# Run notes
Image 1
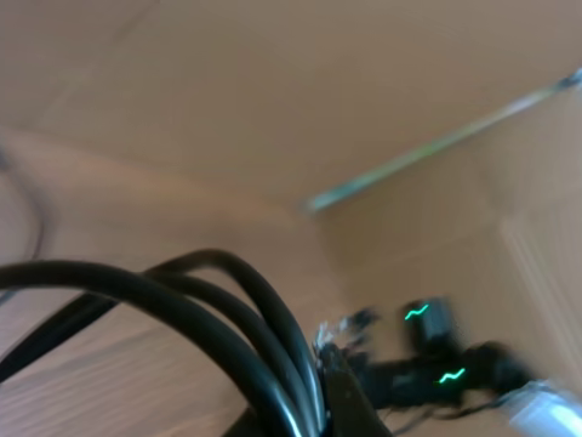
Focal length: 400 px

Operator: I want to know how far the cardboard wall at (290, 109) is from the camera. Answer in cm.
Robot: Roughly 61.4 centimeters.
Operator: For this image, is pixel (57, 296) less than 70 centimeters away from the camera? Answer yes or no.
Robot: Yes
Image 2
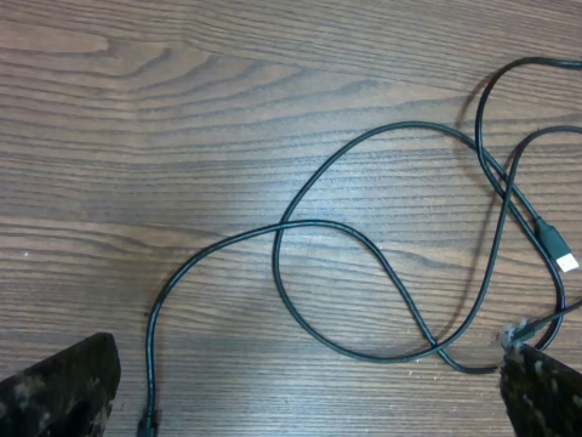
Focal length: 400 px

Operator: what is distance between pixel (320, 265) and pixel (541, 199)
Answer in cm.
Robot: 18.7 centimeters
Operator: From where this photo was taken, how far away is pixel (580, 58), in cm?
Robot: Roughly 31.1 centimeters.
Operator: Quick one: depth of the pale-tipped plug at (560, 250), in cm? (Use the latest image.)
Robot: It's 29.0 centimeters away.
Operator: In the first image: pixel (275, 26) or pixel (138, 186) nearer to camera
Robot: Pixel (275, 26), it seems.
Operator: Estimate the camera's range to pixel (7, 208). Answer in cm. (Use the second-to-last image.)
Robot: Roughly 42.2 centimeters.
